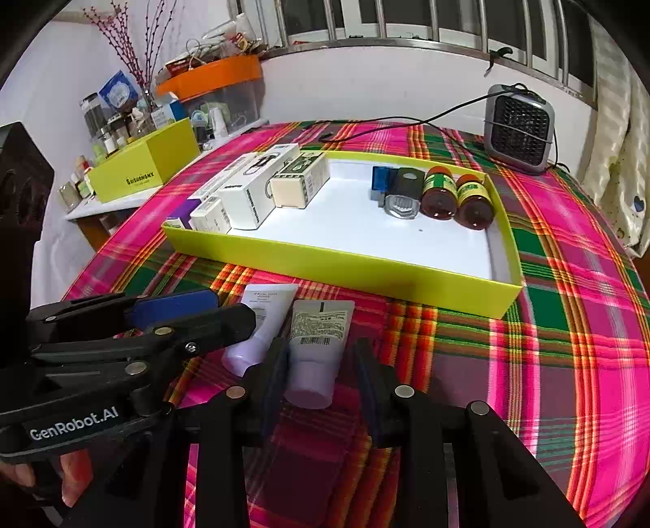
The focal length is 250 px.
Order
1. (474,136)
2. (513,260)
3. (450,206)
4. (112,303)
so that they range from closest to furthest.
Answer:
(112,303), (513,260), (450,206), (474,136)

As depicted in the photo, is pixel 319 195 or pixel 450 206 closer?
pixel 450 206

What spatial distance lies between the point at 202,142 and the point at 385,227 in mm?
587

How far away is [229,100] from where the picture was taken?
502 mm

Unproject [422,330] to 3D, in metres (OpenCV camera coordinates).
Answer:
(0.058, 0.030, 0.137)

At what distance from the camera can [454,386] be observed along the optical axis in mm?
112

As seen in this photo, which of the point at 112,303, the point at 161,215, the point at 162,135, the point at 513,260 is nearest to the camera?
the point at 112,303

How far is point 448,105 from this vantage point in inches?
19.51

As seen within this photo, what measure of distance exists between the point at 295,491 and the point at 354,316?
0.347 ft

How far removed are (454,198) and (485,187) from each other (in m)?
0.057

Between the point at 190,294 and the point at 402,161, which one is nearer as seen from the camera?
the point at 190,294

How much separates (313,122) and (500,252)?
511 millimetres

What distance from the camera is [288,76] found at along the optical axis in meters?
0.556

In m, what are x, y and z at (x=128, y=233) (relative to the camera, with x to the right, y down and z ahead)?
(-0.279, -0.067, 0.274)

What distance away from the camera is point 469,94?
44.6 centimetres

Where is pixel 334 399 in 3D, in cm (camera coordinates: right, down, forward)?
(0.5, 6.1, 11.8)

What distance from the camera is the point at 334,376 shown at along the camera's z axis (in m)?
0.112

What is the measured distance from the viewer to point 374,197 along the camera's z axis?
0.744 feet

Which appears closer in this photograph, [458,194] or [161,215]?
[458,194]

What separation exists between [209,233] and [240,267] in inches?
1.45

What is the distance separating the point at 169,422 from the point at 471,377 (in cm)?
14.0

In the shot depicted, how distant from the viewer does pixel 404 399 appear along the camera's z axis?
73 mm

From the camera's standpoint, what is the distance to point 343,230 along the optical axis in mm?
200
